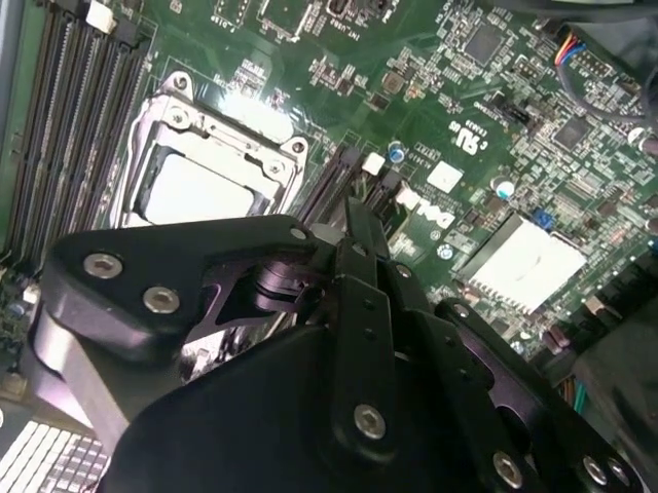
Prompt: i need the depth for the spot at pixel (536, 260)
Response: 205 millimeters

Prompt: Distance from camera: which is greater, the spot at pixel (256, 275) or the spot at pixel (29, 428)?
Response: the spot at pixel (29, 428)

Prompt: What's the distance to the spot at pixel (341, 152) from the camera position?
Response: 170 millimeters

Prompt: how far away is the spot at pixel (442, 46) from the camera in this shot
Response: 163 millimeters

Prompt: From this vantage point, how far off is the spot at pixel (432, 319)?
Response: 105 millimeters

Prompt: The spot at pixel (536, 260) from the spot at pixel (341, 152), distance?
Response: 115 millimeters

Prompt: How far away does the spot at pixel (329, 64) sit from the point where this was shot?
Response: 167 millimeters

